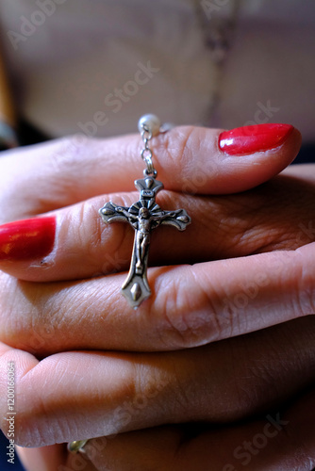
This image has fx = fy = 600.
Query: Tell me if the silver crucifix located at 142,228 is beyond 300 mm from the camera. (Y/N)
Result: N.
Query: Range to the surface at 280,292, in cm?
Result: Approx. 14.2 cm.
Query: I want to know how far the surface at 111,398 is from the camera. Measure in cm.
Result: Approx. 14.8 cm.
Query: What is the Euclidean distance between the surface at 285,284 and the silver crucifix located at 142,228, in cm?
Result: Approx. 3.8 cm.
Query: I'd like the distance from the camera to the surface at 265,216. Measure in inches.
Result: Approx. 6.4 in.
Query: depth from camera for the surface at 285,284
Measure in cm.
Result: Approx. 14.2 cm.
